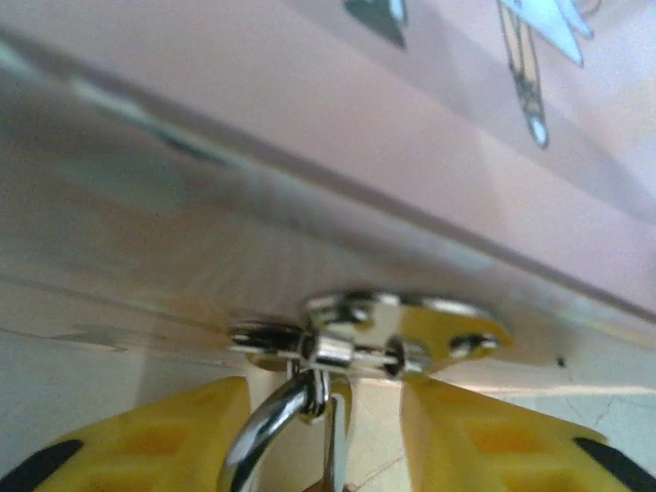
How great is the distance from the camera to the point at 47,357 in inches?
3.23

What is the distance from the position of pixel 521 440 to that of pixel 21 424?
92mm

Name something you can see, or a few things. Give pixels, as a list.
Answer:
- shackle (270,431)
- pink tin (431,154)

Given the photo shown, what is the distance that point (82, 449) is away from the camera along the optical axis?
0.201 ft

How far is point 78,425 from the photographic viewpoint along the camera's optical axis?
81 mm

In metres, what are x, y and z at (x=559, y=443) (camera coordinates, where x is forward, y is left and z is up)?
(0.062, -0.037, -0.030)

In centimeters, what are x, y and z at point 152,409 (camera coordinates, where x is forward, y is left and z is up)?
(7.4, 3.1, -3.0)

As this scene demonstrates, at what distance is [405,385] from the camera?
0.09m

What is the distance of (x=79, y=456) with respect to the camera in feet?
0.20

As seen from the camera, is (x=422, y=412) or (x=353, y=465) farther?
(x=353, y=465)

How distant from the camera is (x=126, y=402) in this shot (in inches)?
3.44

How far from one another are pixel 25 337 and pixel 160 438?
0.122 feet

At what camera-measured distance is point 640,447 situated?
203mm

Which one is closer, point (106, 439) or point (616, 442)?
point (106, 439)

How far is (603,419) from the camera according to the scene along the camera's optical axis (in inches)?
7.56

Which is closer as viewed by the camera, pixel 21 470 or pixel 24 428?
pixel 21 470

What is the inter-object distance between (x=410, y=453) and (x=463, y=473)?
3.3 cm
